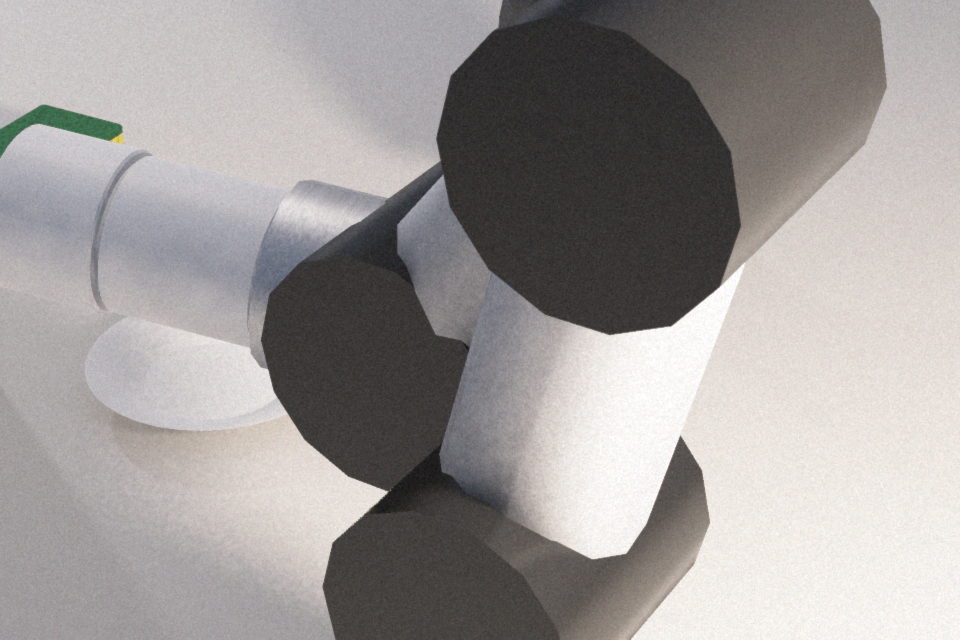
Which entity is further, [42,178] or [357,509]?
[357,509]

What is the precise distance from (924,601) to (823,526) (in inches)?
2.84

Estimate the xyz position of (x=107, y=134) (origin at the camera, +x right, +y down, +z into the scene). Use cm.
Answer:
(-24.1, -12.0, 137.0)

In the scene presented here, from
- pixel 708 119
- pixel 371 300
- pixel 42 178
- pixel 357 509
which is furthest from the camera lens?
pixel 357 509

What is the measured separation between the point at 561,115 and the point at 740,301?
64.9 centimetres

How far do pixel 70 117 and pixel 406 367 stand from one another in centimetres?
65.5

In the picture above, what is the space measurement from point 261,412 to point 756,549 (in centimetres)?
27.5

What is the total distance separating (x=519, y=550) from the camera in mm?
730

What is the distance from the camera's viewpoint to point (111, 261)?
2.794 feet

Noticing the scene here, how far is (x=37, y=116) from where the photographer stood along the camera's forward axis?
139.1cm

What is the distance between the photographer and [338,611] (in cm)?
78.2

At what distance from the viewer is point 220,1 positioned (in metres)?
1.651

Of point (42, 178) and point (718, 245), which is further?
point (42, 178)

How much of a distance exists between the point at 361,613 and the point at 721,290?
0.191 m

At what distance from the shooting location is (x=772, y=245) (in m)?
1.320

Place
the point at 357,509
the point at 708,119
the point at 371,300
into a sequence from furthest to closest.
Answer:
the point at 357,509, the point at 371,300, the point at 708,119

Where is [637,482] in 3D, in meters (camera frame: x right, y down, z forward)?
(0.055, 0.056, 0.734)

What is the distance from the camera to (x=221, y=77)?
5.020ft

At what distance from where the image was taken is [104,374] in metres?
1.162

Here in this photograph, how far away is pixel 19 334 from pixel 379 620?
20.37 inches

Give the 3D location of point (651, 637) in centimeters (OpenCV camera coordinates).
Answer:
(8.0, 14.9, 99.5)

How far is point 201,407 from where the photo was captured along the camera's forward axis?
1.153 m

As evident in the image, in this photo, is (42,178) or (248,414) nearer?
(42,178)
